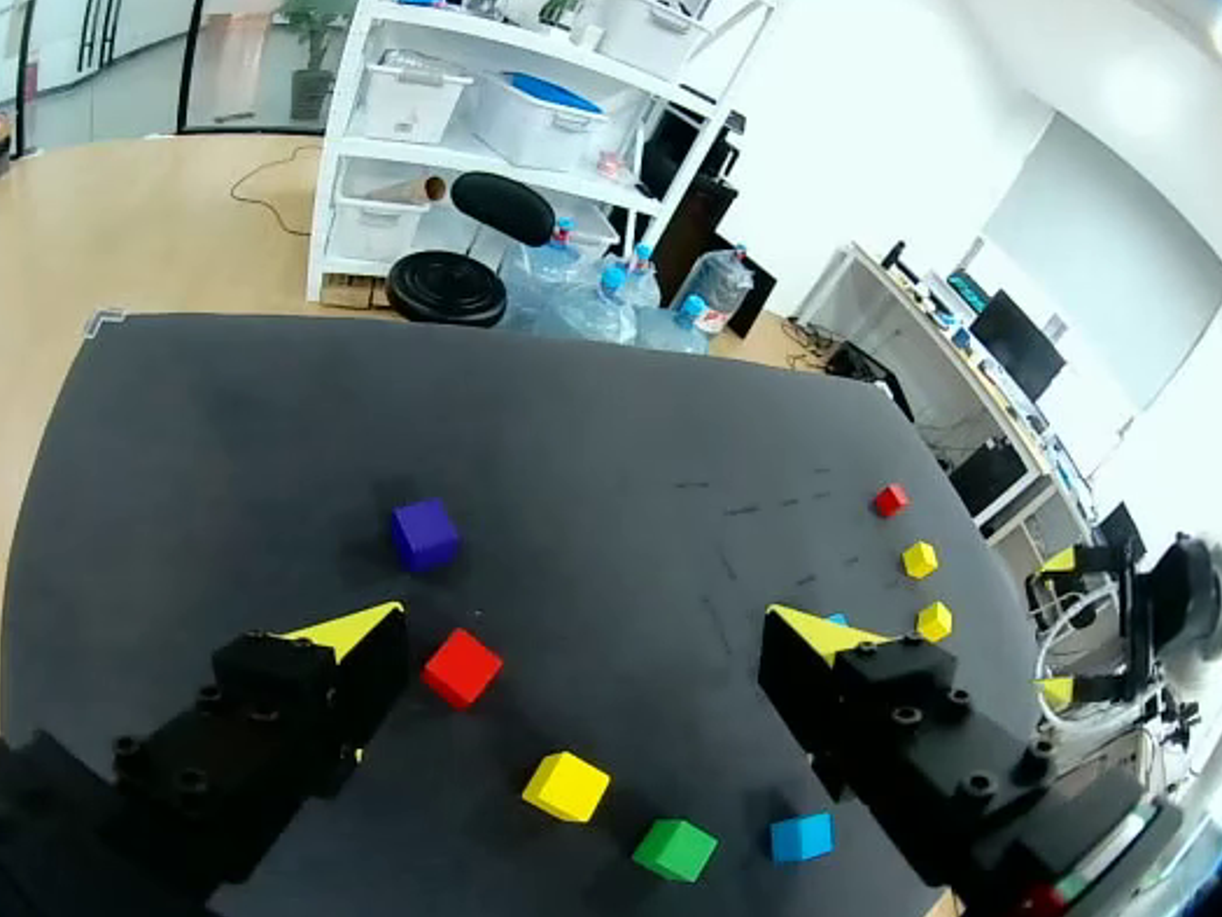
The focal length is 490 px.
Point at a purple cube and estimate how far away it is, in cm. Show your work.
Pixel: (427, 537)
Endpoints: (415, 505), (435, 565)
Span in the image = √((435 - 415)² + (565 - 505)²) = 63 px
True span ≈ 3.7 cm
Distance = focal length · true span / span in the image = 490 · 3.7 / 63 = 28.8 cm
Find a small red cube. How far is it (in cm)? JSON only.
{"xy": [458, 673], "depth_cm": 21.9}
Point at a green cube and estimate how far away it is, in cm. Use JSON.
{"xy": [677, 848], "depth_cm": 18.8}
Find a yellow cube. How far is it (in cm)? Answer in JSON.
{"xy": [567, 785], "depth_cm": 19.8}
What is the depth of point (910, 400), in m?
2.731
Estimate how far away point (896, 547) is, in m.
0.502
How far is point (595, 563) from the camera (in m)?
0.332
